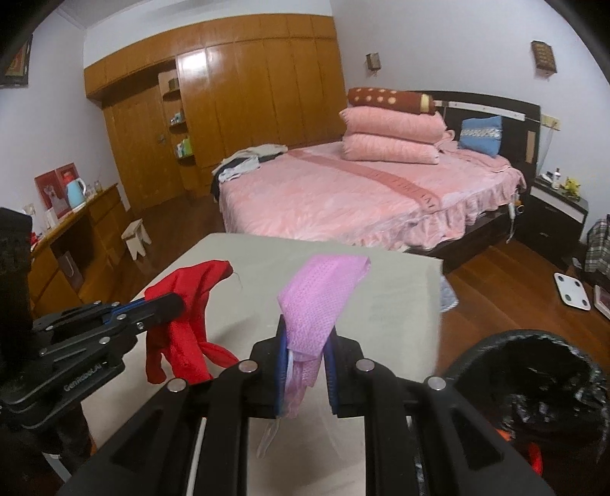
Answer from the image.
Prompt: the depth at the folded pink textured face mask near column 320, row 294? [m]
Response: 0.104

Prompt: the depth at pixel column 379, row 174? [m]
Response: 1.067

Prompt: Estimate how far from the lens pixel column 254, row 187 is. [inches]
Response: 43.9

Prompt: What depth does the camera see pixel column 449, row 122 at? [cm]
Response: 169.2

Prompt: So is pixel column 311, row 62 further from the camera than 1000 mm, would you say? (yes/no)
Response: Yes

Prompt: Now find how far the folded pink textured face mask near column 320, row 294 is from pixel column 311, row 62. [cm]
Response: 371.8

